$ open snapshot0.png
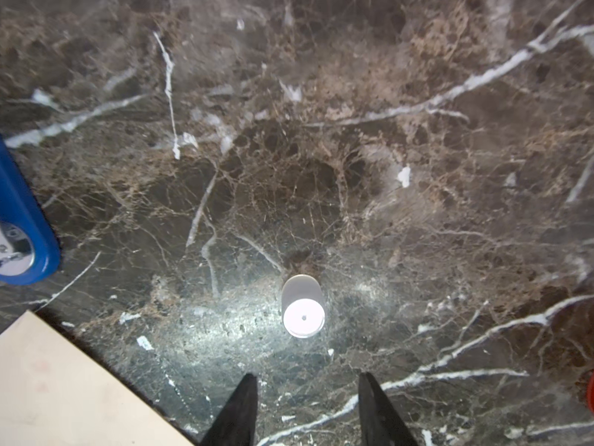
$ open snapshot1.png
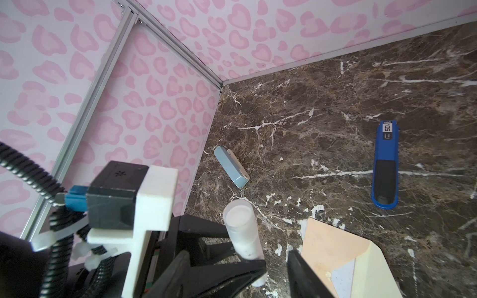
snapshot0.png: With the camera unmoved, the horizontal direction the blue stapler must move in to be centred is right.
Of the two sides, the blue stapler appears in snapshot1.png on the right.
